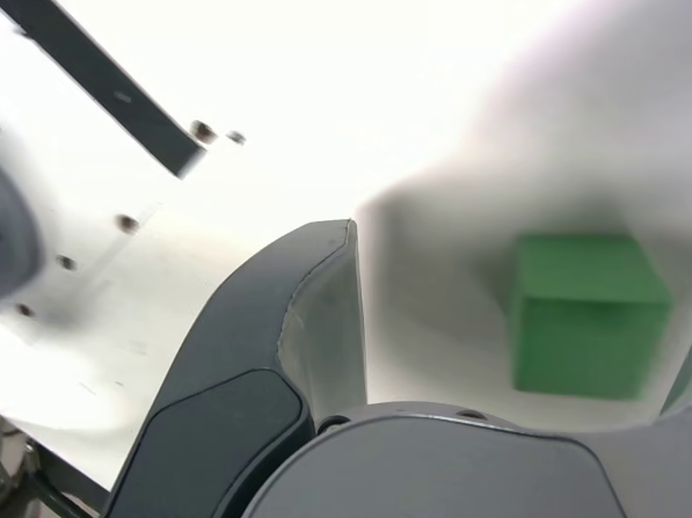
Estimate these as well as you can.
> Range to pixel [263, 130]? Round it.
17 centimetres
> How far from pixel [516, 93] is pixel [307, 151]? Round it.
7 centimetres
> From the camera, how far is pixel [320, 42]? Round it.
15 centimetres
